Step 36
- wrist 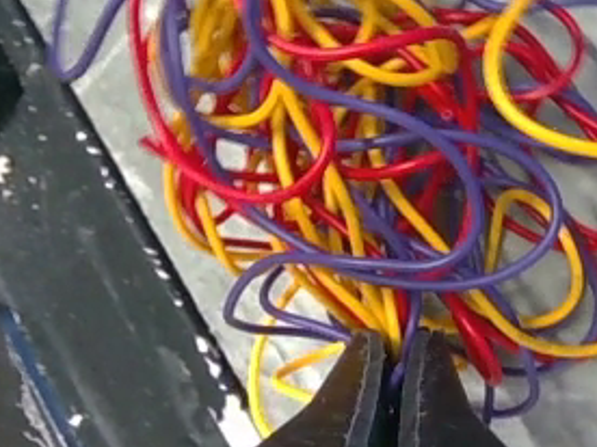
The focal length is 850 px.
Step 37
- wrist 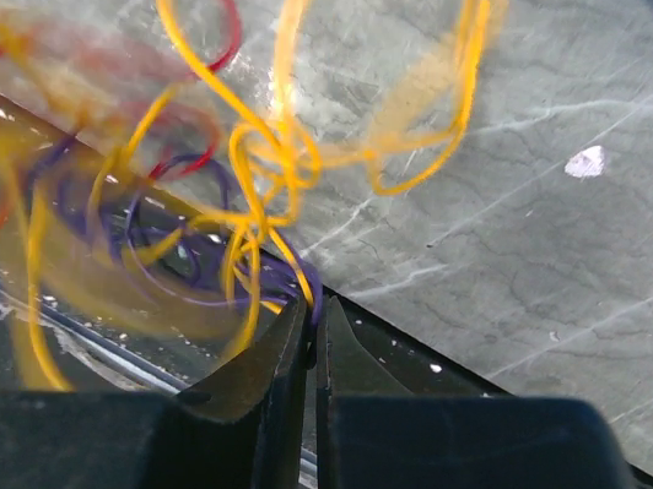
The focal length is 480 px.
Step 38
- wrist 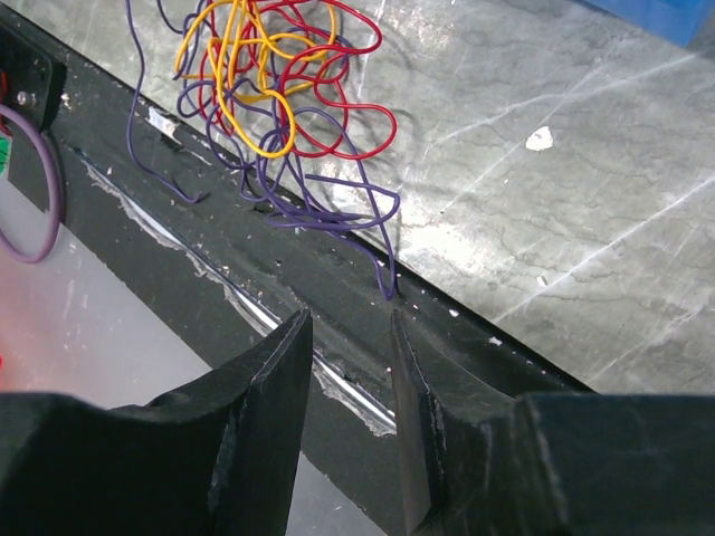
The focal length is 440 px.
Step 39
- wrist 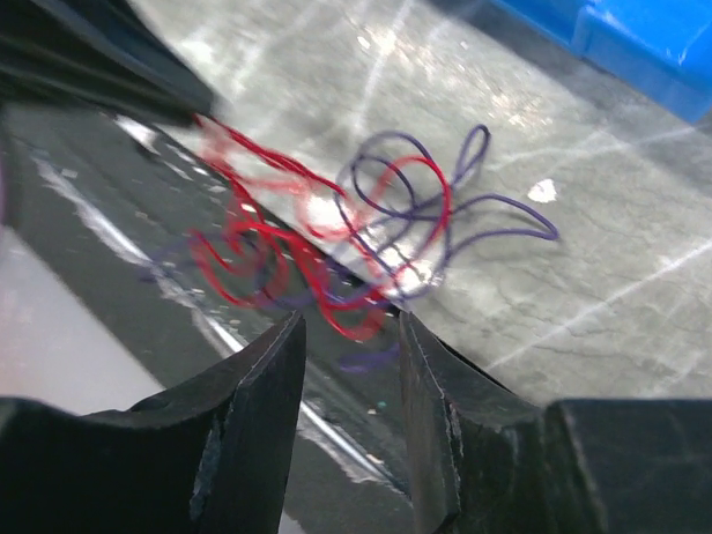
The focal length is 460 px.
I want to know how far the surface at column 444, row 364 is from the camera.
9.7 cm
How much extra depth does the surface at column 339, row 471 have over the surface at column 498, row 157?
3.0 cm
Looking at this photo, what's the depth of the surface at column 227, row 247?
23.8 cm
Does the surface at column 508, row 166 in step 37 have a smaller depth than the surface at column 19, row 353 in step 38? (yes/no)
yes
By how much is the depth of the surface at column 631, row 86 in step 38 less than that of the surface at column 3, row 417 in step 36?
11.2 cm
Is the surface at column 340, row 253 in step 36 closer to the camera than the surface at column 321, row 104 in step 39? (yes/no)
yes
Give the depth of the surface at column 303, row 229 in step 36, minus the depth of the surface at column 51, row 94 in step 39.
3.8 cm
